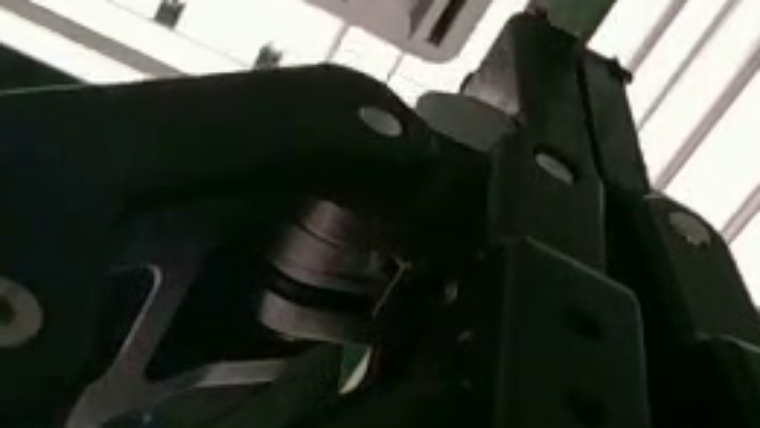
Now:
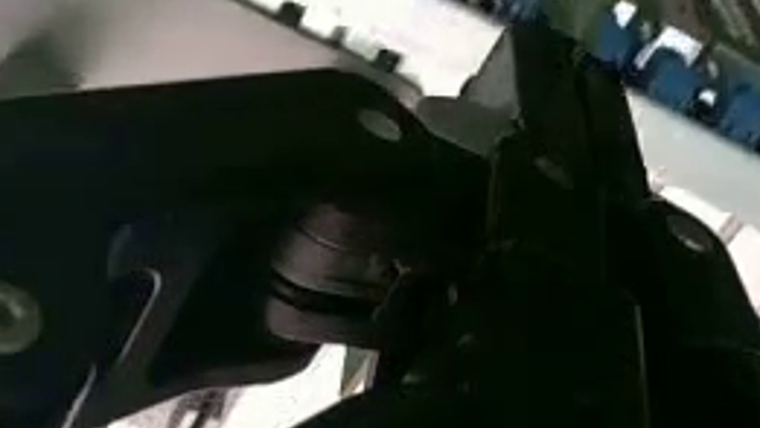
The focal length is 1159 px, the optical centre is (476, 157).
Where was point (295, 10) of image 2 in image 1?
out of view
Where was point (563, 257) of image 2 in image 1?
on the gripper
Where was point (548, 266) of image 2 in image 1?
on the gripper
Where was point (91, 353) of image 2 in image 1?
on the gripper
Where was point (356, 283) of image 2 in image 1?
on the gripper
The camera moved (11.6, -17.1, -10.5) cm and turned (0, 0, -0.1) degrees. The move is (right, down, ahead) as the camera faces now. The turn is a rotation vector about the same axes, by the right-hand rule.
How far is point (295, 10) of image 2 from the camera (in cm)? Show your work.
In image 1: out of view, so can't triangulate
Depth by eye ≈ 42.3 cm
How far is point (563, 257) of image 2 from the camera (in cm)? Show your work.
In image 1: it moves with the camera, so can't triangulate
Depth by eye ≈ 10.5 cm
